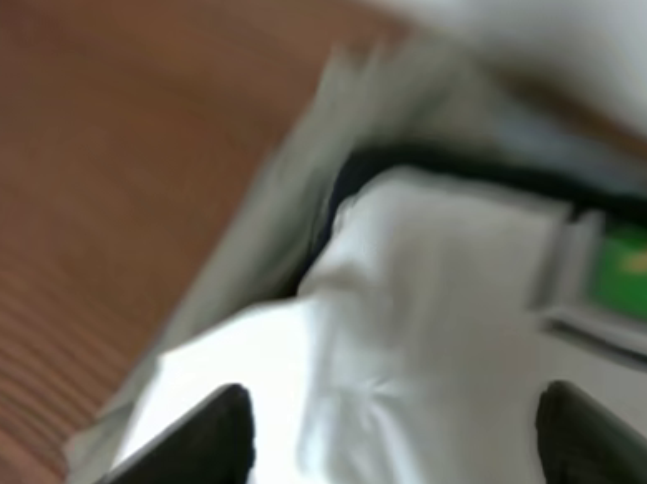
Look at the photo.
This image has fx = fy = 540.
Tell the distance of the fingers tips to the grey garment at (410, 95). I need it in centimeters. No need to be exact. Leave out the unit. 21
